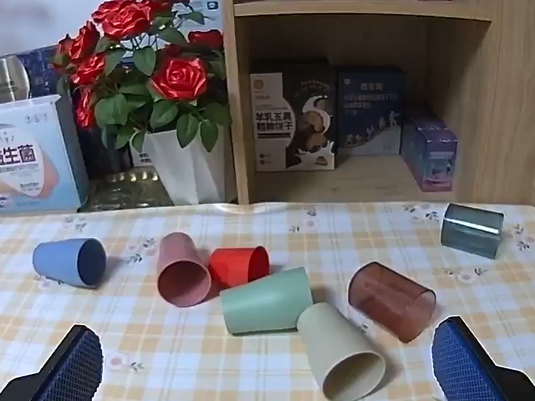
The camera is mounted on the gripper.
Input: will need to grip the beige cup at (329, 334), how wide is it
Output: roughly 6.4 centimeters
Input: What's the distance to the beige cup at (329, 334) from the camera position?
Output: roughly 45.2 centimeters
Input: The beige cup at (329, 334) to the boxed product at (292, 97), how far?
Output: roughly 57.6 centimeters
